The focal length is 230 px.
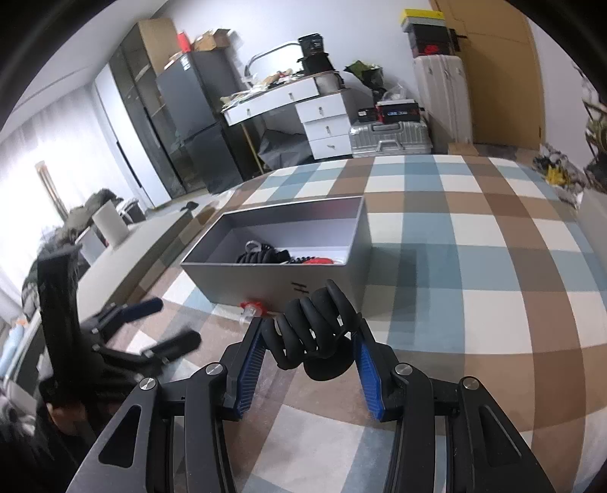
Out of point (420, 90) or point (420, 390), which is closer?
point (420, 390)

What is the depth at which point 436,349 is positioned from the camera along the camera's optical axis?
150 mm

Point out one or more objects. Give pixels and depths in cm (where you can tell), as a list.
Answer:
- checked tablecloth [474,266]: 19.1 cm
- black coiled bracelet [311,326]

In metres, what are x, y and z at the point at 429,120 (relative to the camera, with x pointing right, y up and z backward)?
(0.731, 0.879, -1.108)

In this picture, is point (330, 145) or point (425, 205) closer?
point (425, 205)

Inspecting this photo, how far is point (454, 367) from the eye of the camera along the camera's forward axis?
13.4 cm

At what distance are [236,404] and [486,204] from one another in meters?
0.350

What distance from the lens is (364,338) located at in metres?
0.093

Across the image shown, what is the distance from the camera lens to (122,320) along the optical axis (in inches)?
7.34

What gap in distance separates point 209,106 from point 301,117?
0.800 meters

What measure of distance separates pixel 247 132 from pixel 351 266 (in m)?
2.015

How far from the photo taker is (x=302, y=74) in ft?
4.173

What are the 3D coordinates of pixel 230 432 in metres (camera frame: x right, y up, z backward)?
(-0.063, -0.134, -0.141)

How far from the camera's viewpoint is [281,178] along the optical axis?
515 millimetres

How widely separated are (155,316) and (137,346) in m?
0.054

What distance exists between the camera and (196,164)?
1938mm

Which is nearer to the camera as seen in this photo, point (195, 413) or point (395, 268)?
point (195, 413)

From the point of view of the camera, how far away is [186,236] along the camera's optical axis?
41.9cm
